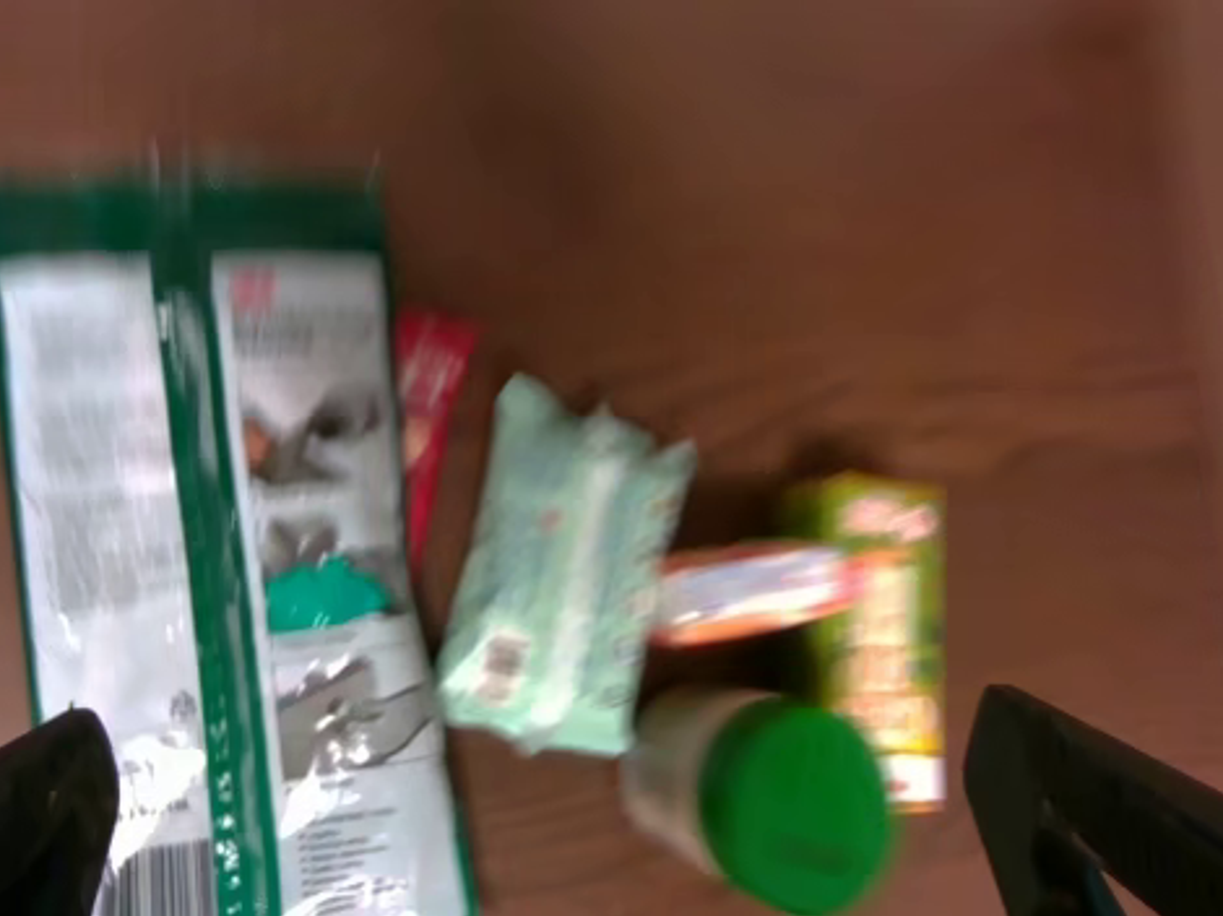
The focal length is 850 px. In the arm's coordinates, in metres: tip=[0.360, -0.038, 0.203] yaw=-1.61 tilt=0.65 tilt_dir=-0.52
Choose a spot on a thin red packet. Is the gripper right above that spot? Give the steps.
Thin red packet: pixel (435, 339)
Where the gripper would land: (328, 646)
Error right in the image ≈ 0.039 m
Error up in the image ≈ 0.115 m
Image right, in the arm's axes = (cos(yaw), sin(yaw)) = (cos(-1.61), sin(-1.61)) = (-0.039, -0.999)
Image up, in the arm's axes = (-sin(yaw), cos(yaw)) = (0.999, -0.039)
Move = error right × image right + error up × image up = 0.039 × (-0.039, -0.999) + 0.115 × (0.999, -0.039) = (0.113, -0.043) m
Target = tip + move = (0.360, -0.038) + (0.113, -0.043) = (0.473, -0.081) m
Distance to move = √(0.113² + (-0.043)²) = 0.121 m
Lined up (within 0.02 m)? 0.121 ≥ 0.02, so no
